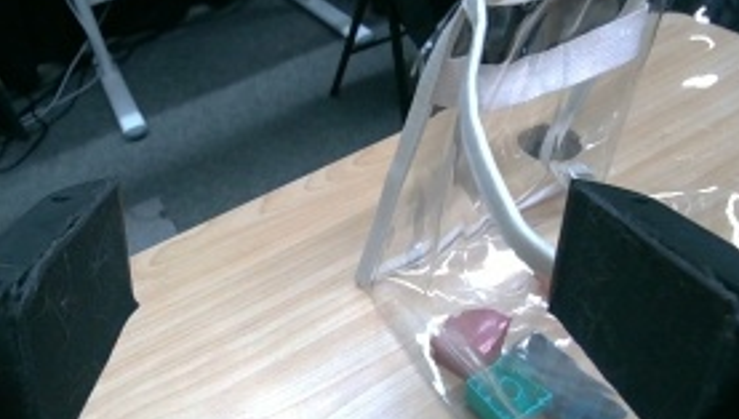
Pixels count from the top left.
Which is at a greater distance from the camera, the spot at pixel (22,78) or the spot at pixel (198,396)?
spot at pixel (22,78)

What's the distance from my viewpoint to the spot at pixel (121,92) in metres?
1.72

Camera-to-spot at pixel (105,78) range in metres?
1.77

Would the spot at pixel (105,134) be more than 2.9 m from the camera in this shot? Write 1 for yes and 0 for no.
0

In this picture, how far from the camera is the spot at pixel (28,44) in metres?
1.75

